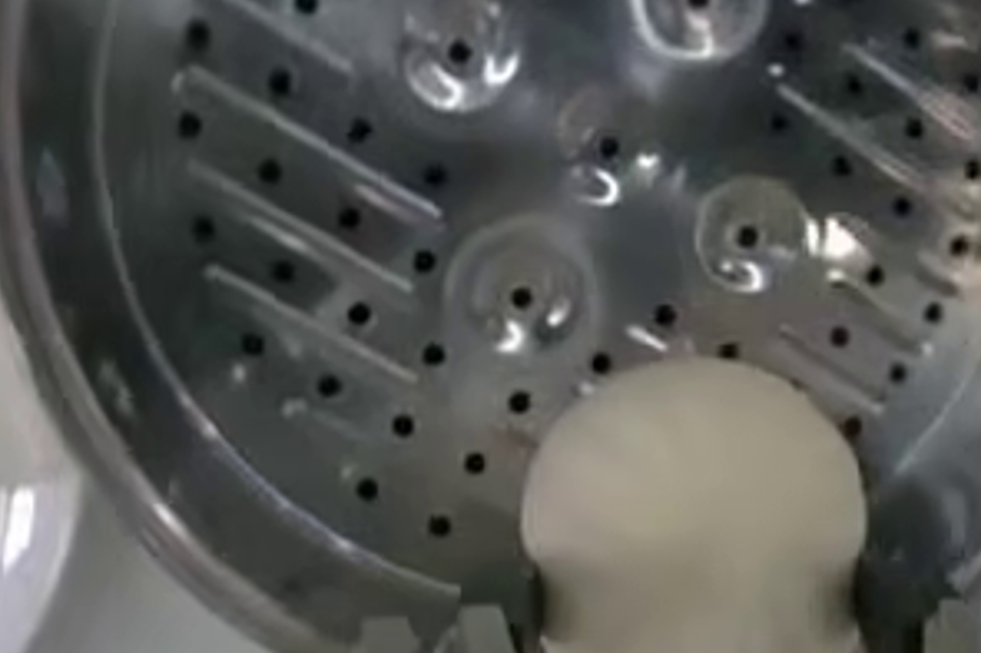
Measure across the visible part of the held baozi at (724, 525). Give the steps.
Actual size ≈ 7.4 cm
Edge pixels: (521, 525), (863, 525)
Size in pixels = 863 - 521 = 342 px
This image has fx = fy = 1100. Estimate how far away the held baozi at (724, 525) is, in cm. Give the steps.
Distance = focal length × actual size / size in pixels = 1100 × 7.4 / 342 = 23.8 cm
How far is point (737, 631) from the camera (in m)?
0.229
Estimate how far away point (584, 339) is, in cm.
33.4
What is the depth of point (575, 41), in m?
0.321
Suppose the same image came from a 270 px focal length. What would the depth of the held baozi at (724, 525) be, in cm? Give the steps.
Distance = focal length × actual size / size in pixels = 270 × 7.4 / 342 = 5.8 cm
